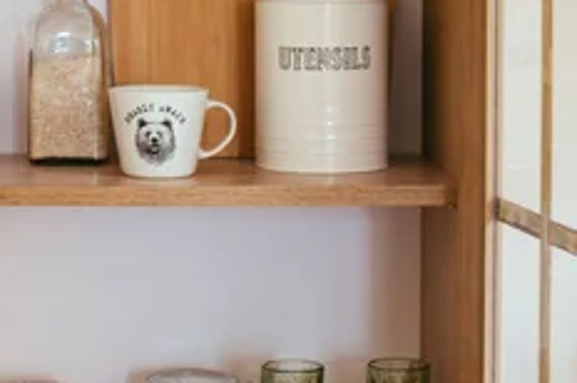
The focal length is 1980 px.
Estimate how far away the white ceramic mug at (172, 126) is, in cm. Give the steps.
Opposite edges: (113, 132), (237, 132)
True size ≈ 13.8 cm
Apparent size = 237 - 113 = 124 px
Distance = focal length × true size / apparent size = 1980 × 13.8 / 124 = 220.4 cm
